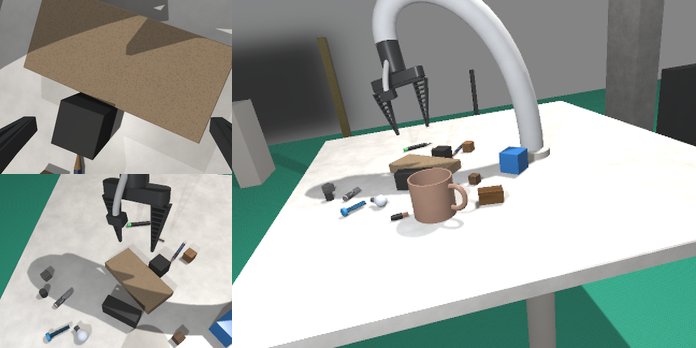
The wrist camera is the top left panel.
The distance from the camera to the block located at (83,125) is 16.6 centimeters.
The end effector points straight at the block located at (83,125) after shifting 4.0 centimeters left and 4.0 centimeters down.
